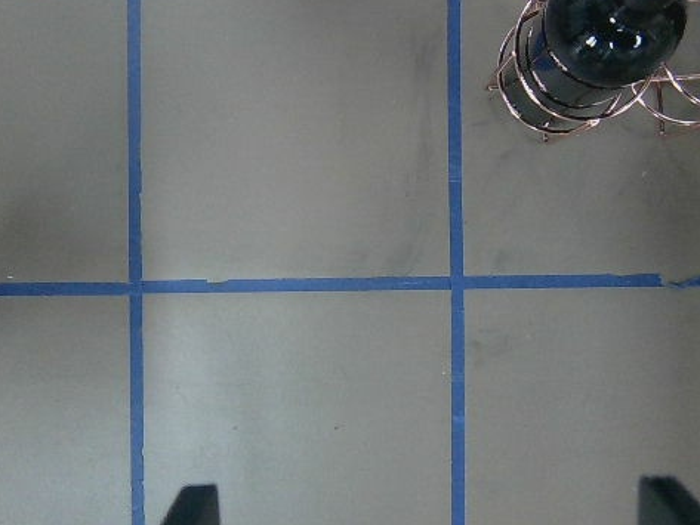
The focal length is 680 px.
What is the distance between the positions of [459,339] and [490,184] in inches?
4.70

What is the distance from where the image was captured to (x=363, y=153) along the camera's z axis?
1.681ft

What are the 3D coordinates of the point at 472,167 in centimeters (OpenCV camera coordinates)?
(9.2, -7.1, 50.8)

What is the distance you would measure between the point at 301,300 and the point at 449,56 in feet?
0.70

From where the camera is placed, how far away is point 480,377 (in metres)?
0.52

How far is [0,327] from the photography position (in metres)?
0.53

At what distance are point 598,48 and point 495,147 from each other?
170 millimetres

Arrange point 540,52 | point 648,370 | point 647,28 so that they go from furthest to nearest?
point 648,370
point 540,52
point 647,28

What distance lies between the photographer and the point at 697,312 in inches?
19.85

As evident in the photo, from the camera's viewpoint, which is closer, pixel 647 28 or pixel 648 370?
pixel 647 28

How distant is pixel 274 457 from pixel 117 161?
0.833 ft

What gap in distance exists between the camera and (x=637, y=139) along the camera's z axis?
500 mm

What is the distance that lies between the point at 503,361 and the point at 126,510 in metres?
0.31

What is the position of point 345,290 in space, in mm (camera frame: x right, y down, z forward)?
(-3, 21, 518)

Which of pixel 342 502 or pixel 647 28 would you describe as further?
pixel 342 502

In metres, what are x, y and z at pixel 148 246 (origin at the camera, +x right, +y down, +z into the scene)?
(-0.152, -0.013, 0.525)

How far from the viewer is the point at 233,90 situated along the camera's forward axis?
51.5 cm

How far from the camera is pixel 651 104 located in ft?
1.63

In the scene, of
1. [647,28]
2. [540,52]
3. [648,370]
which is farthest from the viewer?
[648,370]

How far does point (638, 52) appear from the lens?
33.6 cm

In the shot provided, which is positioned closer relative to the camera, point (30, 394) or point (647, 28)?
point (647, 28)

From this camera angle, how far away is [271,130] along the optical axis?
0.52 metres

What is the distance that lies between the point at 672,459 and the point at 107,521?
0.43 meters
